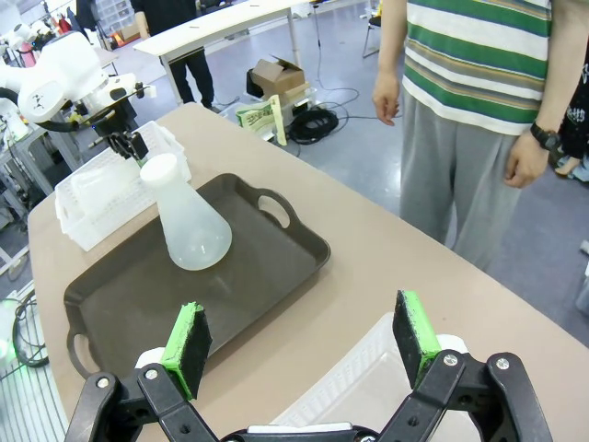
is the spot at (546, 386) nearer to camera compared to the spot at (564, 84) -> yes
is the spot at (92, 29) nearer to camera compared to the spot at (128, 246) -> no
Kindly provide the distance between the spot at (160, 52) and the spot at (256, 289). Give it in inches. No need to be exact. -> 66 inches
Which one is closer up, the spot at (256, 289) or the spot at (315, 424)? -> the spot at (315, 424)
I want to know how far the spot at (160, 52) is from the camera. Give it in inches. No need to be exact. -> 61 inches
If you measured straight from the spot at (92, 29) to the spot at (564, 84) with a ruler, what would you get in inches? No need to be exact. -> 180 inches
